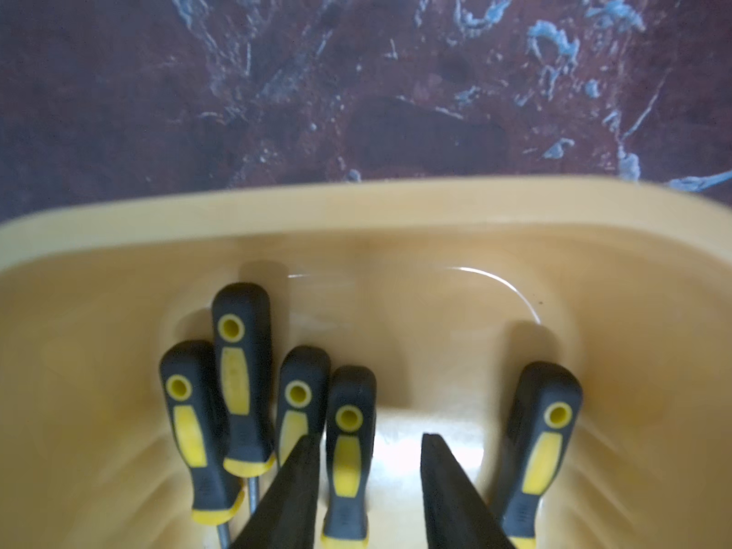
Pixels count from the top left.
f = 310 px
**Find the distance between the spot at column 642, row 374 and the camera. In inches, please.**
About 3.0 in

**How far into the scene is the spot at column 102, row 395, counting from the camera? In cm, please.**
About 8.5 cm

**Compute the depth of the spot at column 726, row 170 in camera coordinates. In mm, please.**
About 98 mm

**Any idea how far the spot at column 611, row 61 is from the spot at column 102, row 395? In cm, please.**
About 17.7 cm

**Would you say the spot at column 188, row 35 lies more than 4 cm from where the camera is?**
Yes

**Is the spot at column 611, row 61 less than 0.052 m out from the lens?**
No

